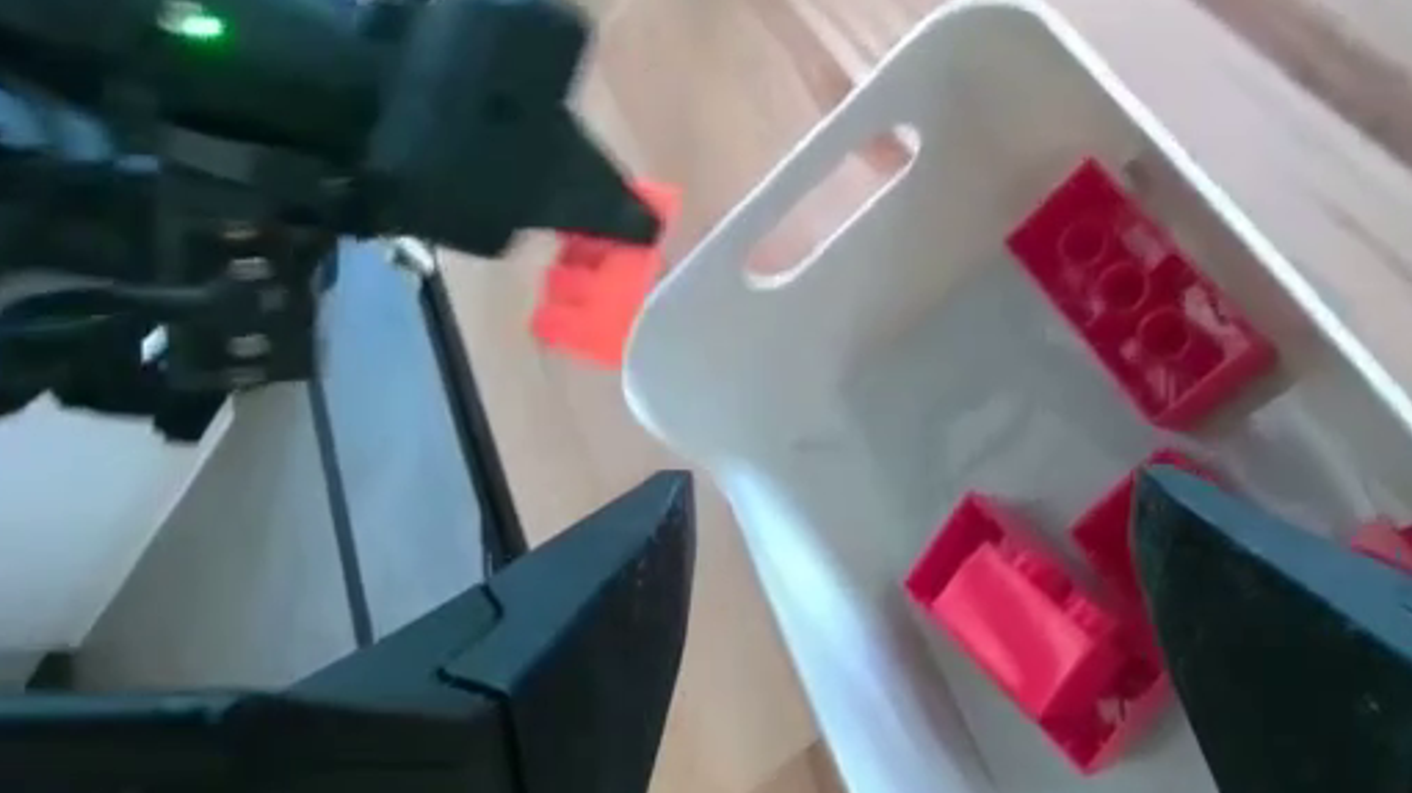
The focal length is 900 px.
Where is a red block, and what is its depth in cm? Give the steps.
Pixel: (1161, 324)
Opposite edges: (1042, 202), (1226, 400)
Size in the image = sqrt((1226 - 1042)^2 + (400 - 202)^2) = 270 px
True size: about 6.7 cm
Distance = focal length * true size / size in the image = 900 * 6.7 / 270 = 22.3 cm
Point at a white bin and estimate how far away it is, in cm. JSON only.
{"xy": [880, 385], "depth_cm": 28.1}
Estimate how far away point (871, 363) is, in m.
0.282
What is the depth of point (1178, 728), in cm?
21.1
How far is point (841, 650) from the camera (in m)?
0.228
